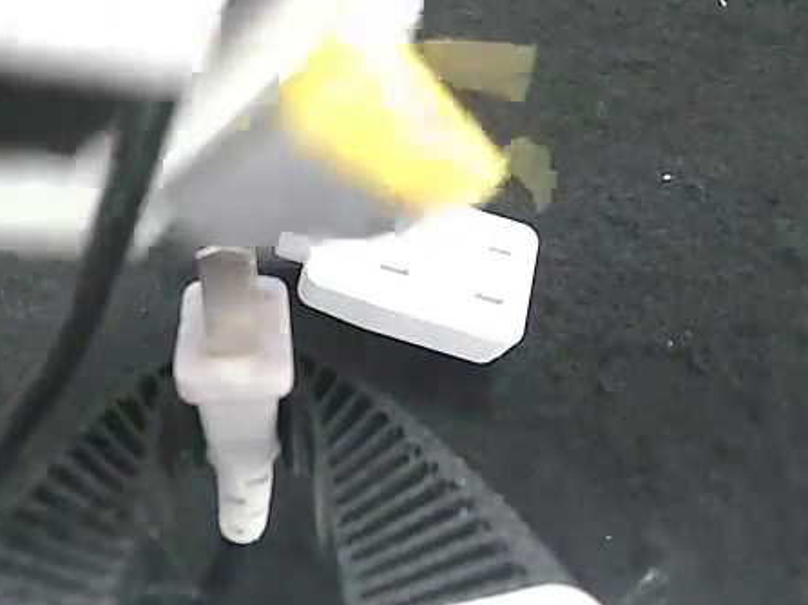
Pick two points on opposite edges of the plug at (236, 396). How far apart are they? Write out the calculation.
Real size: about 1.5 cm
Opposite edges: (178, 396), (285, 396)
Size in the image = 285 - 178 = 107 px
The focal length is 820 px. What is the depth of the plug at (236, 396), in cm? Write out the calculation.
Distance from the camera = focal length * real size / size in the image = 820 * 1.5 / 107 = 11.5 cm
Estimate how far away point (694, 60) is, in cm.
22.9
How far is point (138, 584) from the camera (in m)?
0.087
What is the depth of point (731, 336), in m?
0.203
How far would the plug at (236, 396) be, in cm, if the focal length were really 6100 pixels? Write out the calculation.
Distance from the camera = focal length * real size / size in the image = 6100 * 1.5 / 107 = 85.5 cm
